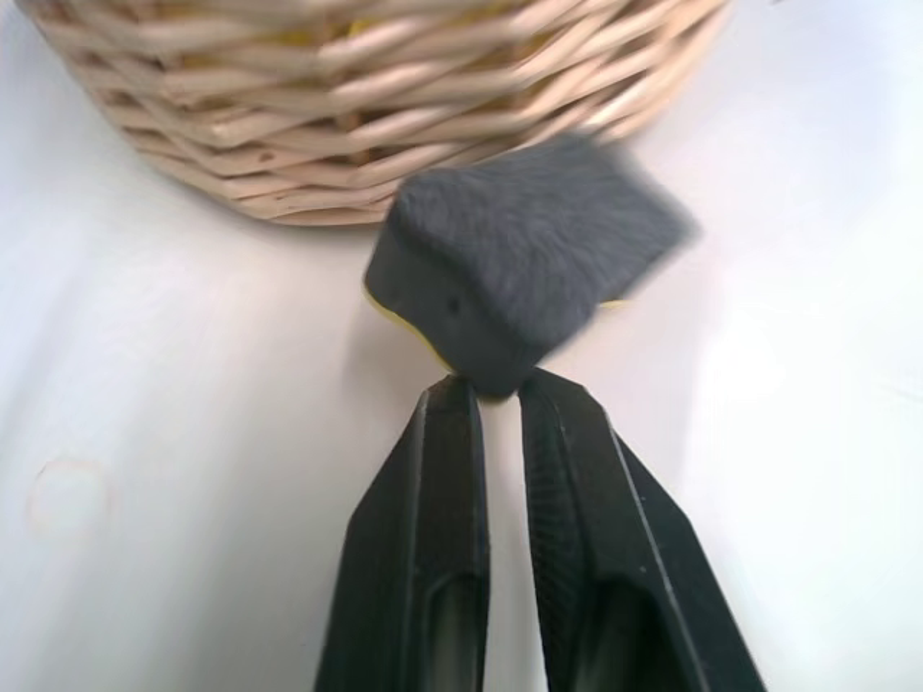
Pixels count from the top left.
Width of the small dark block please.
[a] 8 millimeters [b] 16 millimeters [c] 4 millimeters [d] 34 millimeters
d
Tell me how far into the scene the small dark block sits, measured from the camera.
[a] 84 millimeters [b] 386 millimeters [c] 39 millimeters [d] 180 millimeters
a
